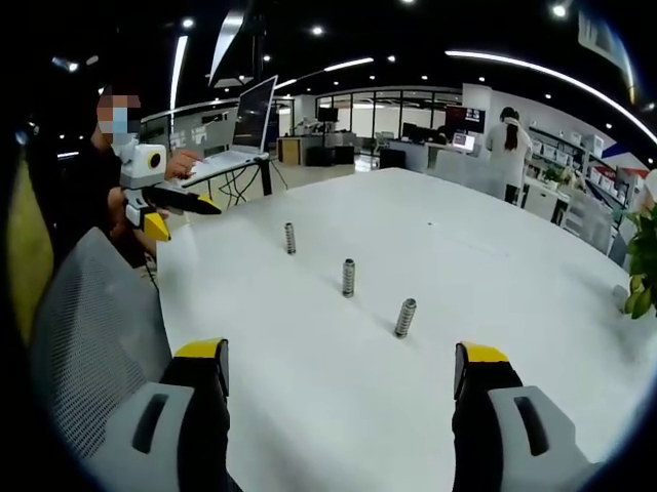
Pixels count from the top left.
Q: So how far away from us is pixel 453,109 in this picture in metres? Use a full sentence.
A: The estimated depth of pixel 453,109 from the camera is 2.32 meters.
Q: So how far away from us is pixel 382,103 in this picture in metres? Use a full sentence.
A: The estimated depth of pixel 382,103 from the camera is 4.95 meters.
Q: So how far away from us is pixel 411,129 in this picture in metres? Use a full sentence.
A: The estimated depth of pixel 411,129 from the camera is 4.27 meters.
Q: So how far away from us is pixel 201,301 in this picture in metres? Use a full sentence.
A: The estimated depth of pixel 201,301 from the camera is 0.28 meters.
